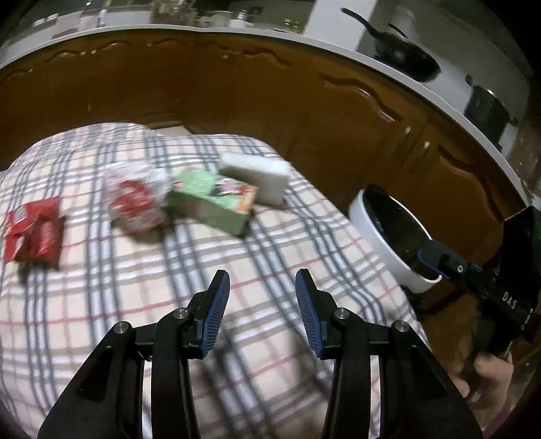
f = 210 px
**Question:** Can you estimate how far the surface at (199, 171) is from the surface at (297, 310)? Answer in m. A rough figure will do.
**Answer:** 0.17 m

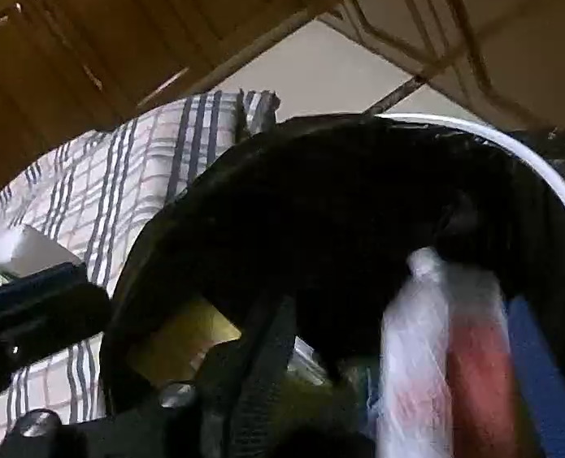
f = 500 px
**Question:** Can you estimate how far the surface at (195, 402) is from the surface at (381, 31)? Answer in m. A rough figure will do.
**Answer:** 1.08 m

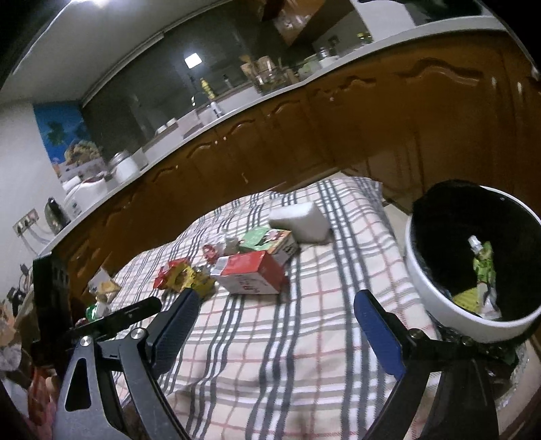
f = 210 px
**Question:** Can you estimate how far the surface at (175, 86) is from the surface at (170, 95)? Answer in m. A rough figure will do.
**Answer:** 0.11 m

